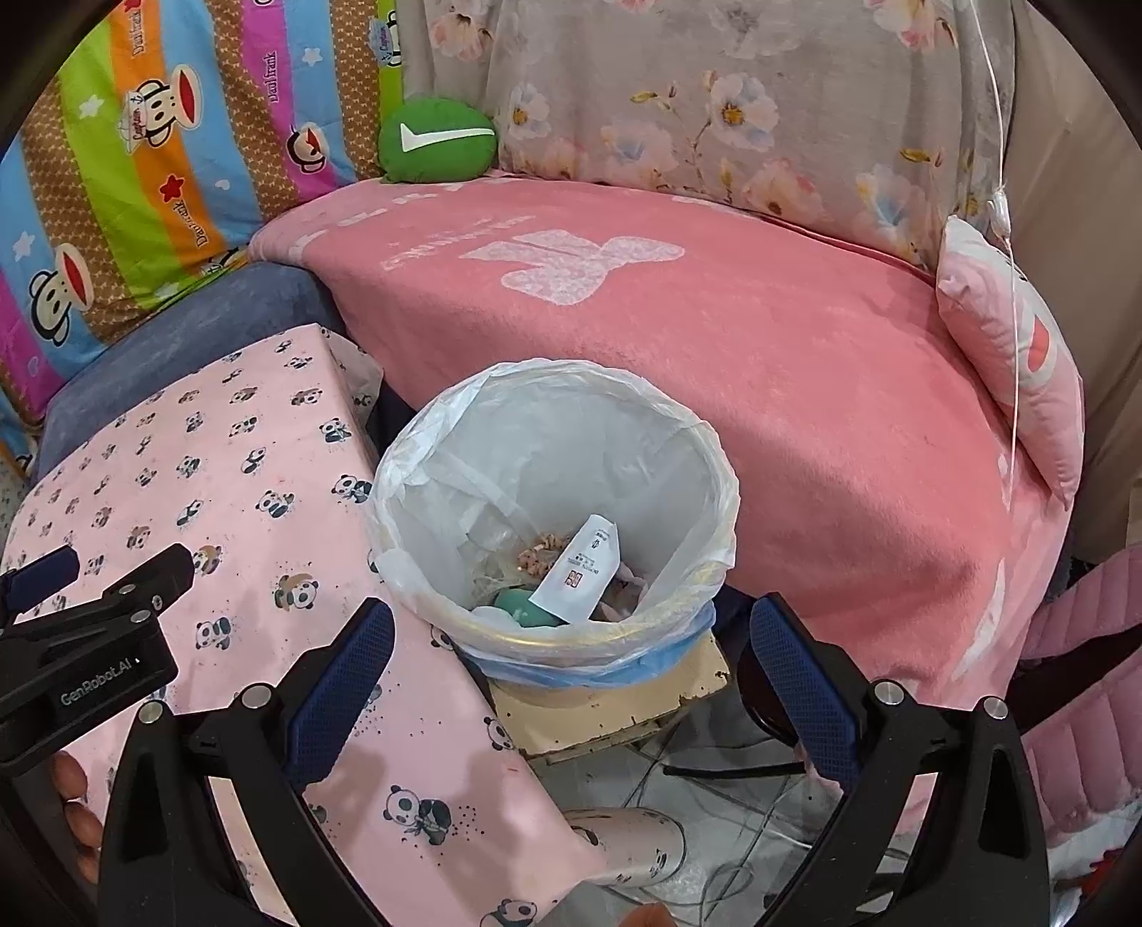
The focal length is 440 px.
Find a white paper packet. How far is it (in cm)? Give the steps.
Pixel: (582, 574)
Edge pixels: (553, 616), (616, 528)
Span in pixels = √((616 - 553)² + (616 - 528)²) = 108 px
Physical span ≈ 10.6 cm
Depth = focal length × physical span / span in pixels = 440 × 10.6 / 108 = 43.2 cm
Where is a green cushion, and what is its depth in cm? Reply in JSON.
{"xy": [437, 140], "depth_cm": 92.7}
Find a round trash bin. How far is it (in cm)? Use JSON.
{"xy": [457, 443], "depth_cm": 35.6}
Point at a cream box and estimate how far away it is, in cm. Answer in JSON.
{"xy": [613, 705], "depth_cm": 42.9}
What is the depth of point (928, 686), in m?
0.244
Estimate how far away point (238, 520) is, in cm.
27.5
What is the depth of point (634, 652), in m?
0.225
